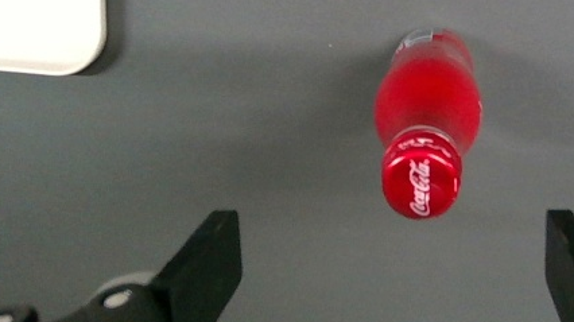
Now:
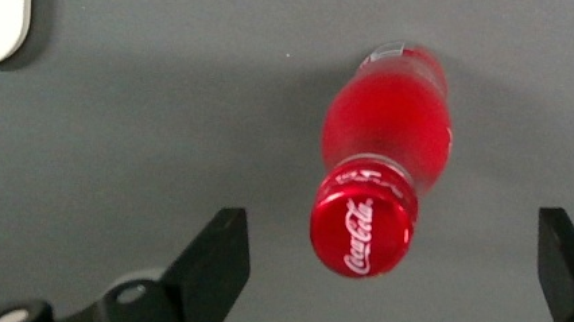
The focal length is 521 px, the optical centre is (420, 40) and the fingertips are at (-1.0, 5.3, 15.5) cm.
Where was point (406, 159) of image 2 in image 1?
[448, 129]
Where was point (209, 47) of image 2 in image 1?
[261, 43]
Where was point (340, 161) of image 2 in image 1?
[398, 132]
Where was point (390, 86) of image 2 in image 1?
[428, 70]
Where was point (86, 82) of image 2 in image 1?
[158, 80]
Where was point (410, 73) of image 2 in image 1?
[443, 57]
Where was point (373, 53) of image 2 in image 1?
[406, 39]
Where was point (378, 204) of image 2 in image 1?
[433, 163]
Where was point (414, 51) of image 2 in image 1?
[442, 36]
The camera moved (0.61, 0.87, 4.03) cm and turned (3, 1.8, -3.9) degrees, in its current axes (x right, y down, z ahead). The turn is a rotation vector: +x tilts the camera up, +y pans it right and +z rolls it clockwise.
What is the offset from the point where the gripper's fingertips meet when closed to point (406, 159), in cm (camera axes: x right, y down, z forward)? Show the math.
Same point in image 1: (448, 129)
Lens distortion: small
Corrected for the turn = (448, 129) rotated by (-3, -1.8, 3.9) degrees = (425, 158)
Disparity in x = 425 - 406 = 19 px
Pixels from centre = 425 - 420 = 5 px
Depth = (focal length * move right - pixels from centre * move ahead) / disparity = (521 * 0.61 - 5 * 4.03) / 19 = (317.81 - 20.15) / 19 = 297.66 / 19 = 15.7 cm
Right of the camera = (x - centre x) * depth / focal length = (406 - 420) * 15.7 / 521 = -0.4 cm
Down from the camera = (y - centre y) * depth / focal length = (159 - 40) * 15.7 / 521 = 3.6 cm
From the fingertips = (right, down, depth) - fingertips = (-0.4, 3.6, 15.7) - (-1.0, 5.3, 15.5) = (0.6, -1.7, 0.2) cm
Between the fingers? maybe
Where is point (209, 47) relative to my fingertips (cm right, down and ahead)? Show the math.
Same point in image 1: (261, 43)
Lens distortion: small
Corrected for the turn = (261, 43) rotated by (-3, -1.8, 3.9) degrees = (242, 59)
Disparity in x = 242 - 209 = 33 px
Pixels from centre = 242 - 420 = -178 px
Depth = (focal length * move right - pixels from centre * move ahead) / disparity = (521 * 0.61 - (-178) * 4.03) / 33 = (317.81 - (-717.34)) / 33 = 1035.15 / 33 = 31.4 cm
Right of the camera = (x - centre x) * depth / focal length = (209 - 420) * 31.4 / 521 = -12.7 cm
Down from the camera = (y - centre y) * depth / focal length = (47 - 40) * 31.4 / 521 = 0.4 cm
From the fingertips = (right, down, depth) - fingertips = (-12.7, 0.4, 31.4) - (-1.0, 5.3, 15.5) = (-11.7, -4.9, 15.9) cm
Between the fingers? no
